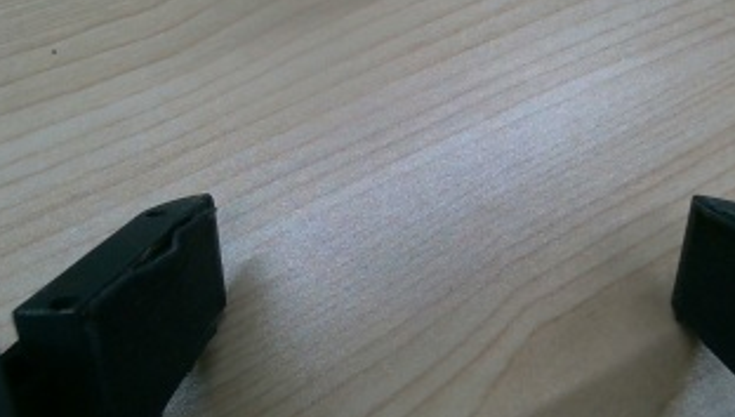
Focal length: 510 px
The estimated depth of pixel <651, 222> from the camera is 0.10 meters.
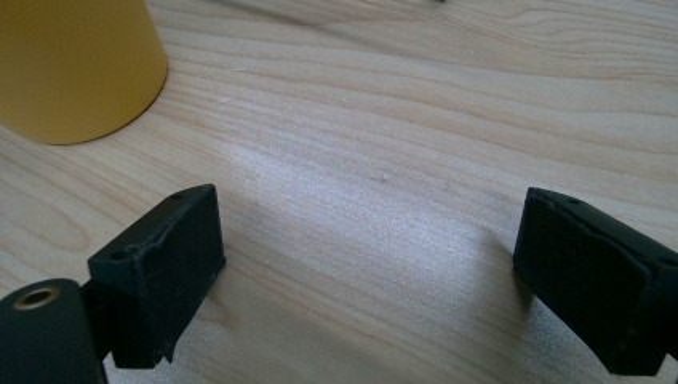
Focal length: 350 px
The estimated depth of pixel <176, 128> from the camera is 0.12 meters.
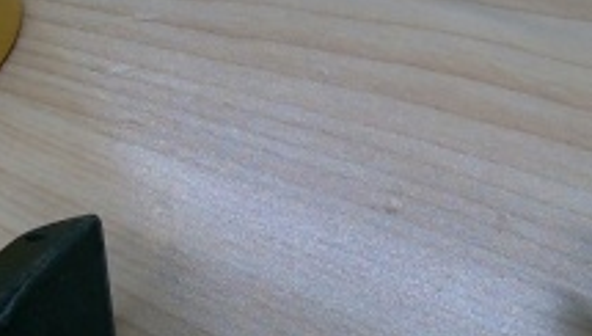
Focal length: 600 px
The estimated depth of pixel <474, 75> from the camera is 0.13 meters.
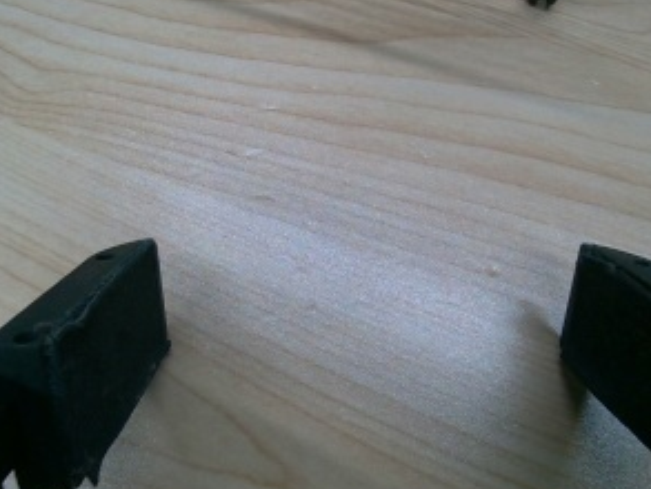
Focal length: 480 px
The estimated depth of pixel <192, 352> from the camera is 0.10 meters.
